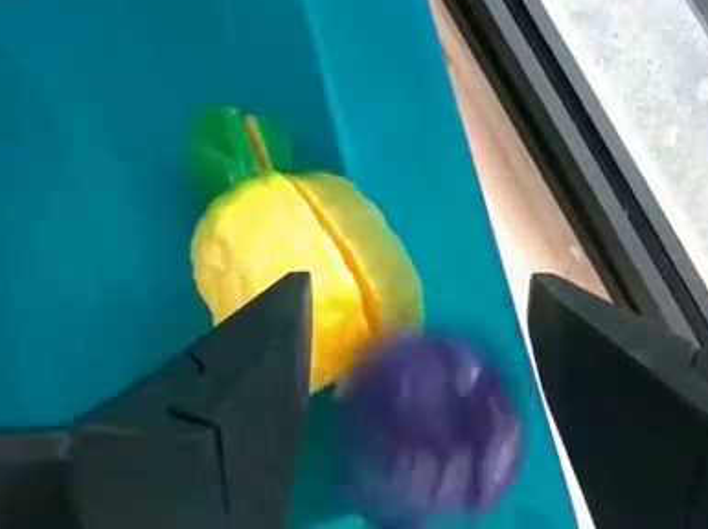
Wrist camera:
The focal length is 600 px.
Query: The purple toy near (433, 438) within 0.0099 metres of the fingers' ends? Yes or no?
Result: No
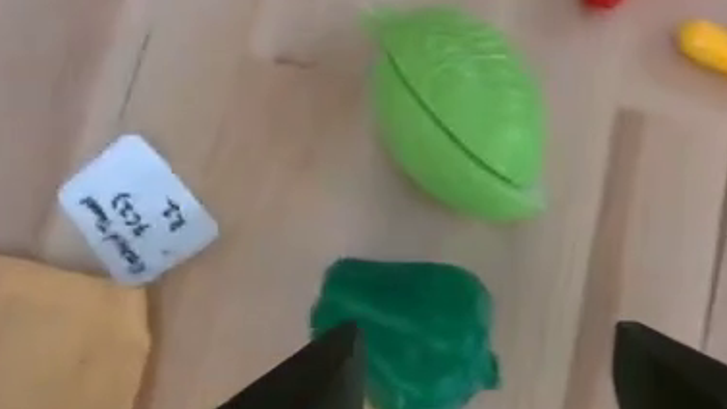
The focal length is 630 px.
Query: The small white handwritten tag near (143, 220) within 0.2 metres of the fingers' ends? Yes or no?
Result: Yes
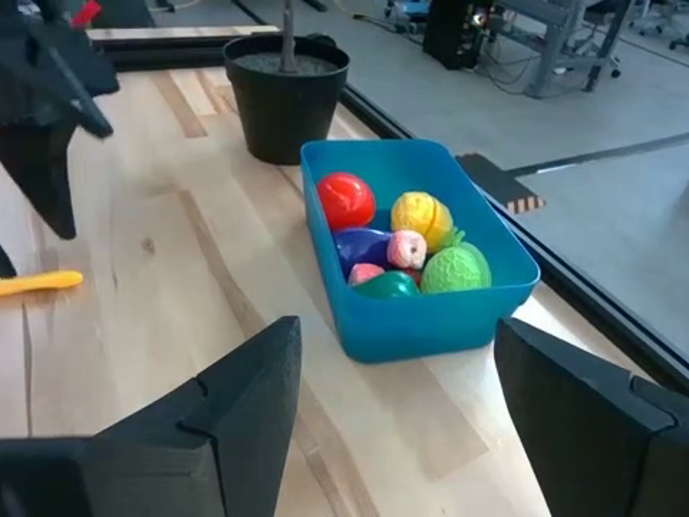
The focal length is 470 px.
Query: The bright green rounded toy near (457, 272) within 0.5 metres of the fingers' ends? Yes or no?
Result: Yes
